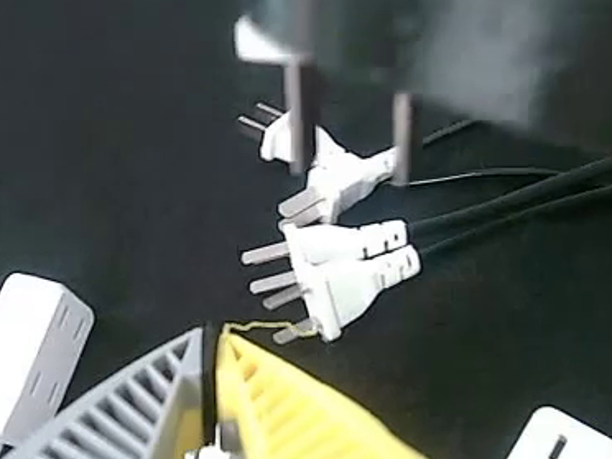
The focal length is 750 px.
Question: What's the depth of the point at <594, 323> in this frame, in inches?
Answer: 9.6 inches

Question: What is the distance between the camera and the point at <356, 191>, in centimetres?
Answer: 27.8 centimetres

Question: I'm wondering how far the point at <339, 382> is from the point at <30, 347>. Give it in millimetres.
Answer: 98 millimetres

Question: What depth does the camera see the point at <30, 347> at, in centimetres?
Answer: 22.8 centimetres

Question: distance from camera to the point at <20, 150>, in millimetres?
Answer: 324 millimetres

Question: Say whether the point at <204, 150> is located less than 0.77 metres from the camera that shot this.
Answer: Yes

